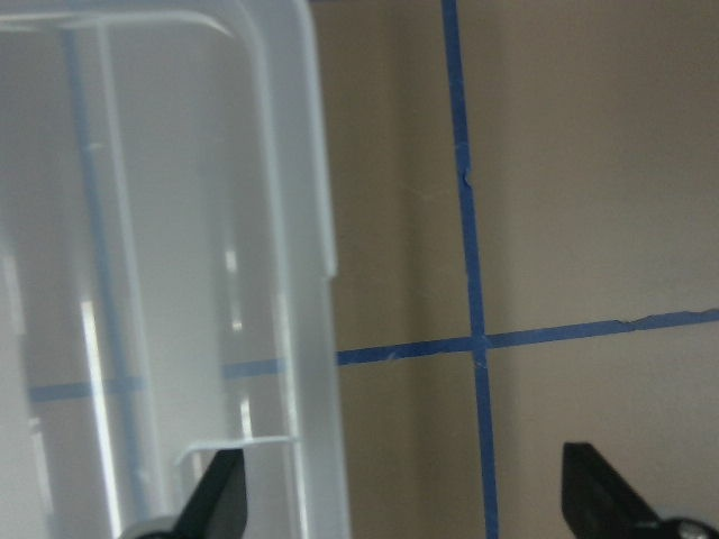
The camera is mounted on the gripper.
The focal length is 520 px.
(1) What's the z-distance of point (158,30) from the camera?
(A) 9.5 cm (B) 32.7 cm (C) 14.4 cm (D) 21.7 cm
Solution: B
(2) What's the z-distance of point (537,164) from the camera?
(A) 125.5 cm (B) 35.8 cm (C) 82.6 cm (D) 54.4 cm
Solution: B
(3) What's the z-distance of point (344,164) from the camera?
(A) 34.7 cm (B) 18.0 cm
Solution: A
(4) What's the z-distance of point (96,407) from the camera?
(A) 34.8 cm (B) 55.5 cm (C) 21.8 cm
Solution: A
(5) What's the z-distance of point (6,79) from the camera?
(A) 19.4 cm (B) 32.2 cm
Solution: B
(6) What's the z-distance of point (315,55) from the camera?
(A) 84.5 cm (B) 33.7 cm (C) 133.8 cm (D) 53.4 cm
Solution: B
